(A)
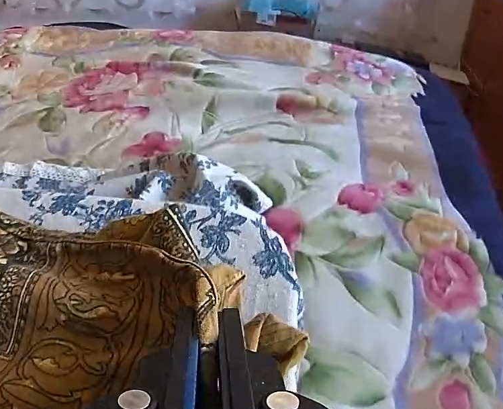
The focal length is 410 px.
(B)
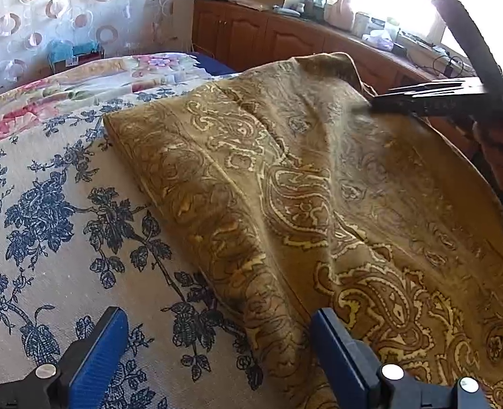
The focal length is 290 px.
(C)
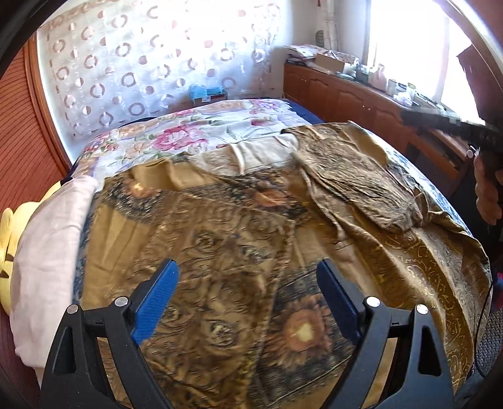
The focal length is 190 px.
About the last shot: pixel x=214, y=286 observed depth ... 0.15 meters
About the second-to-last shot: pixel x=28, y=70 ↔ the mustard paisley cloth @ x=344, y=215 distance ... 1.87 meters
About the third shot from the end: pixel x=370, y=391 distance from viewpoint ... 0.46 meters
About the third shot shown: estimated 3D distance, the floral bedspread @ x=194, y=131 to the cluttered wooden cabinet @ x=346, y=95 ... 1.16 meters
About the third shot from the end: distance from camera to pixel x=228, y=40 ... 1.16 meters
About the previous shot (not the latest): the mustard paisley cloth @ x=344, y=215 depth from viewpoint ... 0.15 meters
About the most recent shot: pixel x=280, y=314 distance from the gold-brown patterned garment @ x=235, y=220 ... 0.10 meters
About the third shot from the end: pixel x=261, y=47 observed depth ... 1.16 meters
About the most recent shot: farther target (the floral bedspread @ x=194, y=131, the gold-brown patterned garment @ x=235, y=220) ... the floral bedspread
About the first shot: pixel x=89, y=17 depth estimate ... 1.76 meters
